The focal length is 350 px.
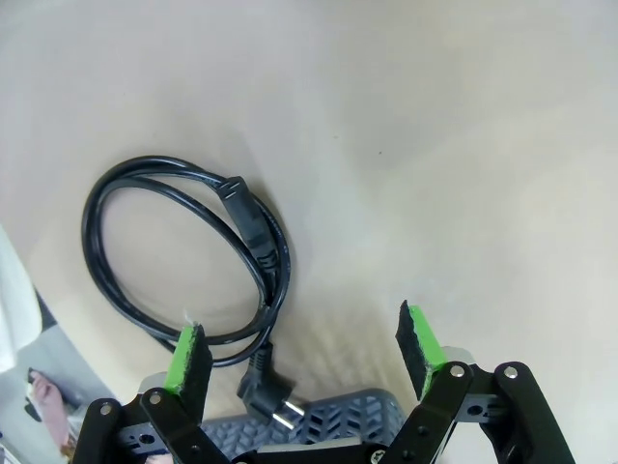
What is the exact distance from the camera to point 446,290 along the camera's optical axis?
212 mm

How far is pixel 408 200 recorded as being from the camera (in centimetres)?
19.4

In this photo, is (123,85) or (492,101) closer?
(492,101)

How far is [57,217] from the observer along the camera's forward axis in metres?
0.236

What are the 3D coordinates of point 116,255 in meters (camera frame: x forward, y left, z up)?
(0.240, 0.148, -0.014)

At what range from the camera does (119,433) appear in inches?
3.19

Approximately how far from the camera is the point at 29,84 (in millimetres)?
194

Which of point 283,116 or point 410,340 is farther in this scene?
point 283,116

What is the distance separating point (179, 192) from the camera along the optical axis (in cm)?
19.1

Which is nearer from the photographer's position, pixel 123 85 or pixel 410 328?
pixel 410 328

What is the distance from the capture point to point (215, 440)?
26.7 centimetres

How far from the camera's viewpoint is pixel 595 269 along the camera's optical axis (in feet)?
0.622

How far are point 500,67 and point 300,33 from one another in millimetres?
111

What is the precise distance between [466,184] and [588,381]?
0.237 m

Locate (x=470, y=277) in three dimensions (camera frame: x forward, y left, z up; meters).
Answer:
(0.206, -0.102, -0.026)

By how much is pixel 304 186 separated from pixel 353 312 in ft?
0.295

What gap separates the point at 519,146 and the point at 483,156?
0.024 meters

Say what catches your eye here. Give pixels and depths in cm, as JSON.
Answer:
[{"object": "straight plug", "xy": [249, 216], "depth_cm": 18.5}]
